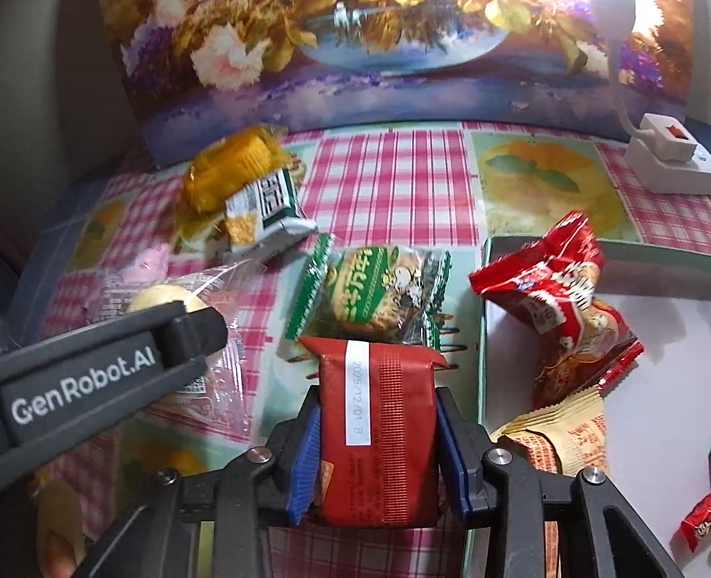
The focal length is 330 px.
[request] Estimate the distance that separates the green round-cake pack located at 370,291 and the shallow green-rimmed tray located at 633,259. Tell me briefly.
[reply] Around 15.3 centimeters.
[request] Estimate the distance that separates the beige packet located at 570,433 and the red bag located at 554,307. Tell me briefly.
[reply] Around 4.8 centimeters.
[request] Estimate the distance that separates point 624,277 and the dark red snack pack located at 378,428. Tell me briefly.
[reply] Around 16.4 centimeters.
